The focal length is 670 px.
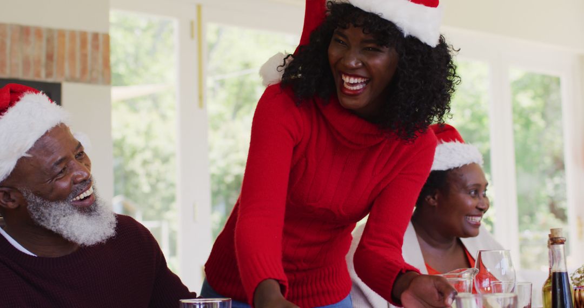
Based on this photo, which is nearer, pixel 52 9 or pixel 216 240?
pixel 216 240

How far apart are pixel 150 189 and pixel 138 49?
0.98m

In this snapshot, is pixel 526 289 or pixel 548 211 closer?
pixel 526 289

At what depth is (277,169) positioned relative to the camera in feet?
4.79

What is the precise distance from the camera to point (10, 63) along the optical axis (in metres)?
3.26

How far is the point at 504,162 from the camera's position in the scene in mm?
5758

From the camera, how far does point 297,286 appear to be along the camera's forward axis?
5.95 ft

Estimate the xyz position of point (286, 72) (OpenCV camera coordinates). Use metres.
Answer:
(-0.01, -0.20, 1.67)

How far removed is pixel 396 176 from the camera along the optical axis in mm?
1727

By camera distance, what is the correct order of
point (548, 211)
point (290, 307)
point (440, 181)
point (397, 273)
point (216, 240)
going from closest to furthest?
point (290, 307) < point (397, 273) < point (216, 240) < point (440, 181) < point (548, 211)

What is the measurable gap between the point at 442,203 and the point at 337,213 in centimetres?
108

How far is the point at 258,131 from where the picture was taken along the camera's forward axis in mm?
1514

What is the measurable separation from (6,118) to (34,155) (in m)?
0.12

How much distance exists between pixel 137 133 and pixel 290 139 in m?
3.31

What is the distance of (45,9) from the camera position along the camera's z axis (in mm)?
3385

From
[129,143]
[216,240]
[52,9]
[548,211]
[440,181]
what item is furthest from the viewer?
[548,211]

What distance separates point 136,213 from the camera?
4.66 metres

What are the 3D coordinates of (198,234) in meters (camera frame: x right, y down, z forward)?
(-0.58, 0.50, 4.14)

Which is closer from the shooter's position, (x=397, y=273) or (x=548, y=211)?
(x=397, y=273)

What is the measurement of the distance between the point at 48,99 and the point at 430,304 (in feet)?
3.82

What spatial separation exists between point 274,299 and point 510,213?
488 cm

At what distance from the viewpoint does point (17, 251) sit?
1633 millimetres

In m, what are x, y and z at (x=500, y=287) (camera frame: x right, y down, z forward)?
(0.43, 0.28, 1.38)
